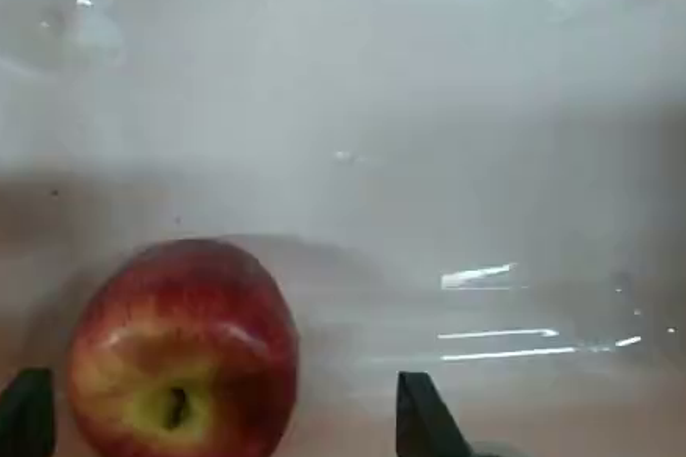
In a straight line, how far is the apple at <184, 348> from the fingertips?
22 mm
